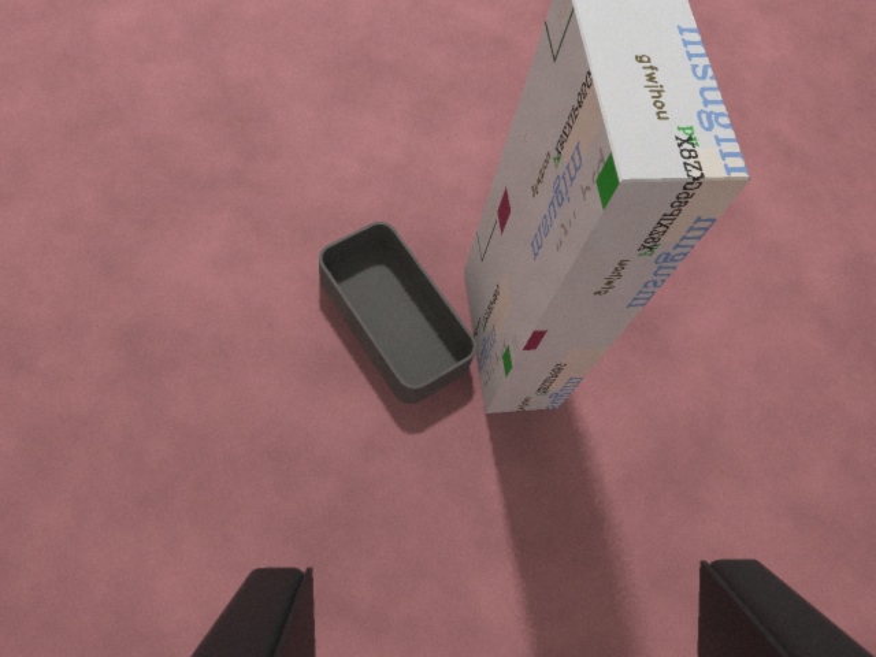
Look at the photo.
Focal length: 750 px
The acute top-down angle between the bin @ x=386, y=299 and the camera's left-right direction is 56°.
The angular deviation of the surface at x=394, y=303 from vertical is 90°.
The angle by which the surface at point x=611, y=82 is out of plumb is 90°.
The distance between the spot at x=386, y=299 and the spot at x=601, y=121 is 245 mm.
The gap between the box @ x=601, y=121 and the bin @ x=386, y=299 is 5 mm.
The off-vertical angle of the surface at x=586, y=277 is 0°.
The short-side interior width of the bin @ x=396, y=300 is 49 mm.
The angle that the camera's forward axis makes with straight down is 26°.
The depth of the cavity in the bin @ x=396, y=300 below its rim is 25 mm.
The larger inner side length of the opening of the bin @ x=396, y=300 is 104 mm.
